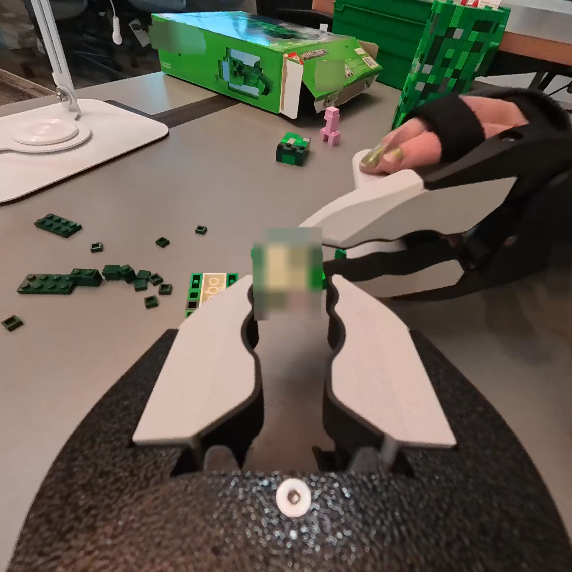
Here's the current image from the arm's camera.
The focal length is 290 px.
- Is the smooth grey table at (171, 187) farther from the camera than the spot at (44, 91), or is it the other way around?
1) the smooth grey table at (171, 187)
2) the spot at (44, 91)
- 2
- Looking at this photo, what's the depth of the spot at (479, 340)?
1) 0.202 m
2) 1.606 m
3) 0.805 m
4) 0.403 m
- 1
- What depth would a depth sensor at the camera report for the spot at (91, 425)?
1) 0.291 m
2) 0.064 m
3) 0.136 m
- 2
- For this image, determine the depth of the spot at (230, 307).
1) 0.159 m
2) 0.242 m
3) 0.104 m
4) 0.068 m
- 3
- Is distance camera to the spot at (89, 5) smaller than 4.9 m?
1) Yes
2) No
- 1
- Depth reading at the spot at (100, 139)?
1) 0.157 m
2) 0.342 m
- 2
- Tell me the distance from the viewpoint to the spot at (490, 119).
1) 0.142 m
2) 0.422 m
3) 0.204 m
4) 0.294 m
- 1
